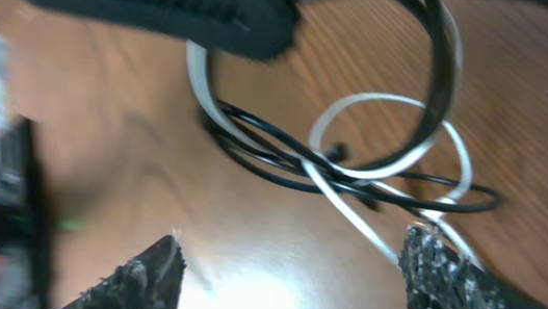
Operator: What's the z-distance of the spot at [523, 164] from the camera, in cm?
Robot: 26.6 cm
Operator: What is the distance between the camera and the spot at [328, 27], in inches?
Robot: 15.6 in
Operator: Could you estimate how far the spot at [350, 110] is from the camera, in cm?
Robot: 34.5 cm
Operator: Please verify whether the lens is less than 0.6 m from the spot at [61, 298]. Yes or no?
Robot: yes
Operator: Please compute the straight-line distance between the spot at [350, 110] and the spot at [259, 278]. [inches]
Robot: 7.4 in
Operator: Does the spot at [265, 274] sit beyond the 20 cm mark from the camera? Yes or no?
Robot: yes
